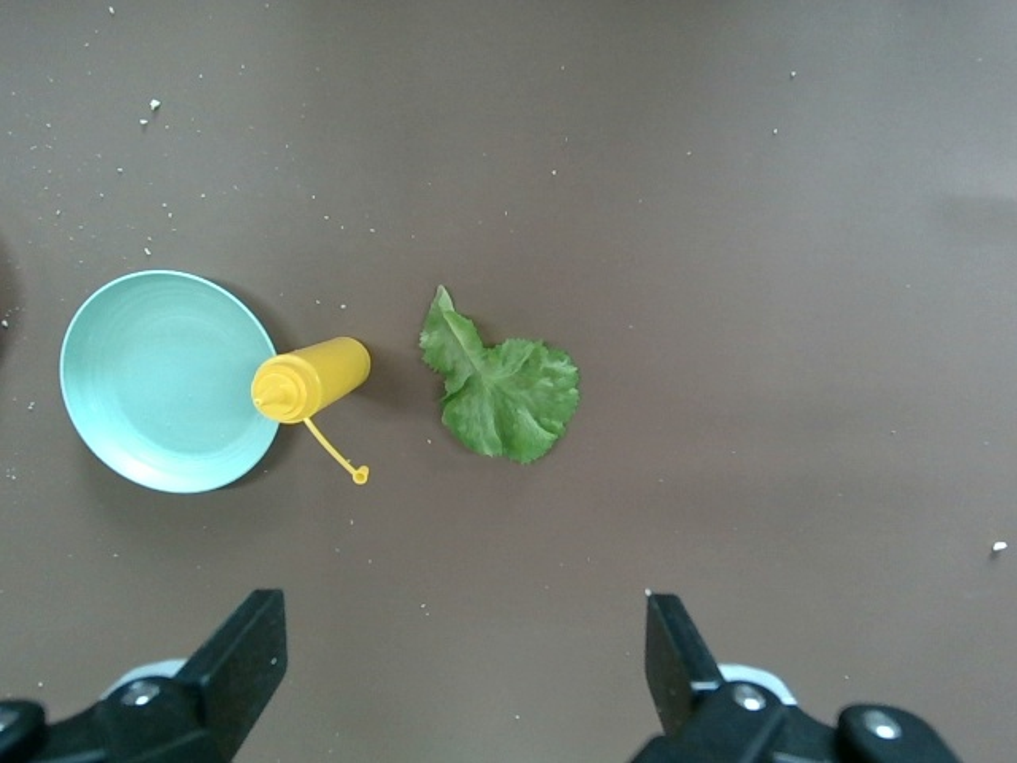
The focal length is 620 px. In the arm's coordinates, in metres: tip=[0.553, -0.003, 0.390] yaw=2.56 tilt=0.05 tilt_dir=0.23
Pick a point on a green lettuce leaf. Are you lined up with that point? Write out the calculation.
Green lettuce leaf: pixel (510, 401)
Spot straight below the gripper: (512, 385)
Gap right in the image ≈ -0.001 m
Gap up in the image ≈ -0.014 m
Image right, in the arm's axes = (cos(yaw), sin(yaw)) = (cos(2.56), sin(2.56)) = (-0.836, 0.549)
Image up, in the arm's axes = (-sin(yaw), cos(yaw)) = (-0.549, -0.836)
Move = gap right · image right + gap up · image up = -0.001 · (-0.836, 0.549) + (-0.014) · (-0.549, -0.836) = (0.009, 0.011) m
New position = tip + move = (0.553, -0.003) + (0.009, 0.011) = (0.562, 0.008) m
Distance to move = √(0.009² + 0.011²) = 0.014 m
Lined up (within 0.02 m)? 0.014 < 0.02, so yes
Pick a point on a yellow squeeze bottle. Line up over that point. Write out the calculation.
Yellow squeeze bottle: pixel (297, 382)
Spot straight below the gripper: (512, 385)
Gap right in the image ≈ -0.137 m
Gap up in the image ≈ 0.025 m
Image right, in the arm's axes = (cos(yaw), sin(yaw)) = (cos(2.56), sin(2.56)) = (-0.836, 0.549)
Image up, in the arm's axes = (-sin(yaw), cos(yaw)) = (-0.549, -0.836)
Move = gap right · image right + gap up · image up = -0.137 · (-0.836, 0.549) + 0.025 · (-0.549, -0.836) = (0.101, -0.096) m
New position = tip + move = (0.553, -0.003) + (0.101, -0.096) = (0.654, -0.099) m
Distance to move = √(0.101² + (-0.096)²) = 0.139 m
Lined up to begin with (within 0.02 m)? 0.139 ≥ 0.02, so no
